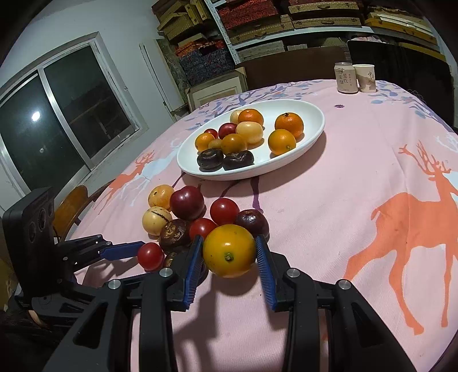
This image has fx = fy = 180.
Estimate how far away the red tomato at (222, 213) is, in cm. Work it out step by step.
Actual span ~ 2.8 cm
Endpoints: (217, 224), (230, 199)
Apparent span = sqrt((230 - 217)**2 + (224 - 199)**2) = 28 px
Depth = focal length * actual span / apparent span = 180 * 2.8 / 28 = 18.0 cm
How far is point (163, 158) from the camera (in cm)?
38.8
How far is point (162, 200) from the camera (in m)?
0.231
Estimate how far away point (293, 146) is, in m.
0.203
